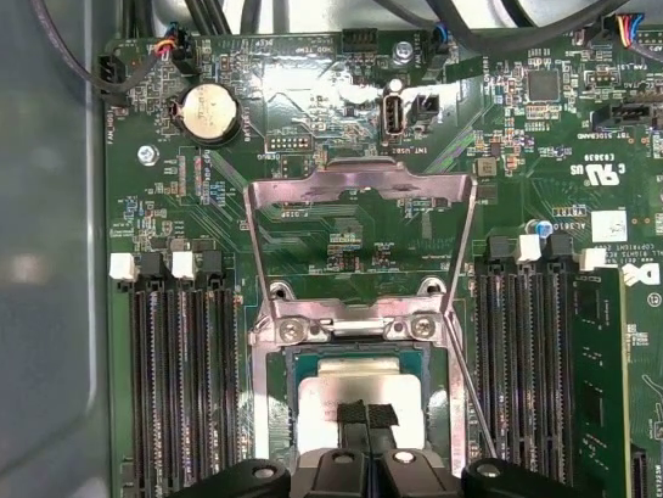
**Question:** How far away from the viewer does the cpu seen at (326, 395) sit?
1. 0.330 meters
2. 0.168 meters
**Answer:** 2

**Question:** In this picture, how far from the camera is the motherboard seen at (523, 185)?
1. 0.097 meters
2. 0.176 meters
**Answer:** 2

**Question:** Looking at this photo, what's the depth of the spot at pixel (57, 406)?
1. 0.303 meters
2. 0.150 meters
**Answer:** 2

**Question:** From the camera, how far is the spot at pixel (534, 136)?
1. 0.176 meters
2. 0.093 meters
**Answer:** 1

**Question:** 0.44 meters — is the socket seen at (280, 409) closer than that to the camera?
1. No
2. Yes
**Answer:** 2

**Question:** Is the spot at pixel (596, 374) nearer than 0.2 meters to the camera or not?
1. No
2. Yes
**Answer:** 2

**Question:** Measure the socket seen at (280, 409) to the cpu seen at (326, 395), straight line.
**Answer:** 0.019 meters

